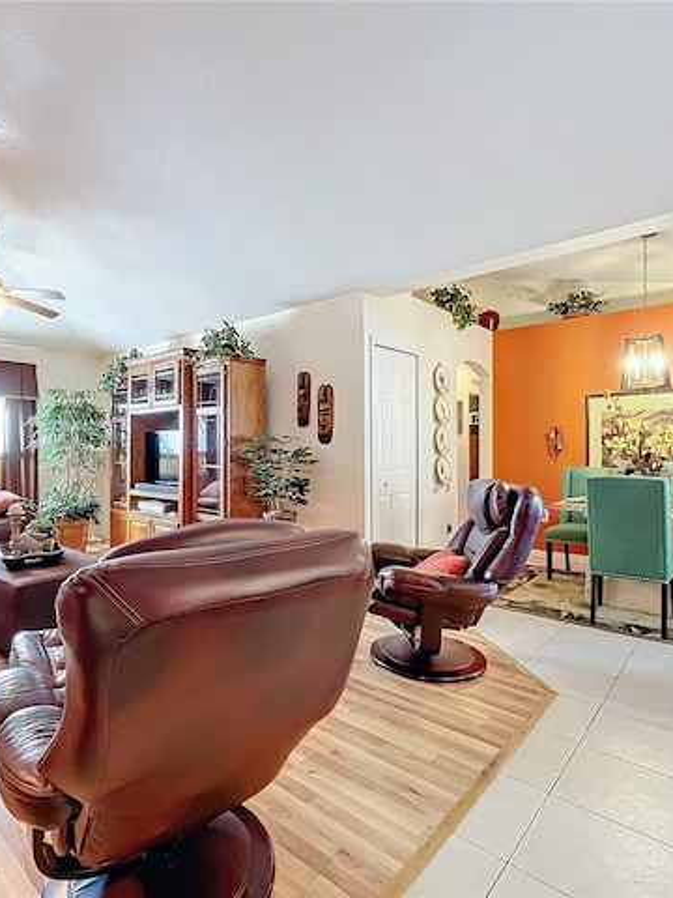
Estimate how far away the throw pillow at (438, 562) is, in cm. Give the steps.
Opposite edges: (415, 565), (466, 569)
Actual size ≈ 28.1 cm
Apparent size = √((466 − 415)² + (569 − 565)²) = 51 px
Focal length ≈ 520 px
Distance = focal length × actual size ÷ apparent size = 520 × 28.1 ÷ 51 = 286.5 cm
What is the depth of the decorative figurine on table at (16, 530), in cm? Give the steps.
Opposite edges: (15, 501), (18, 554)
Actual size ≈ 34.9 cm
Apparent size = √((18 − 15)² + (554 − 501)²) = 53 px
Distance = focal length × actual size ÷ apparent size = 520 × 34.9 ÷ 53 = 342.4 cm
